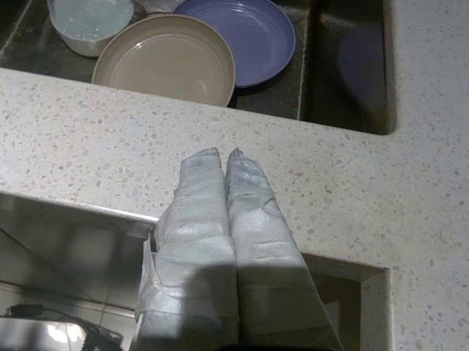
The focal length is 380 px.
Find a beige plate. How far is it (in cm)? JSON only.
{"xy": [166, 58], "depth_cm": 53.2}
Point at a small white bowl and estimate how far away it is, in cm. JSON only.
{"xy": [91, 14], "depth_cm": 56.3}
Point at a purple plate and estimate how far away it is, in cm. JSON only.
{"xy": [244, 16], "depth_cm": 60.5}
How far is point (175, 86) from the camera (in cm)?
52.2
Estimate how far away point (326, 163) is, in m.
0.256
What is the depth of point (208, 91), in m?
0.514
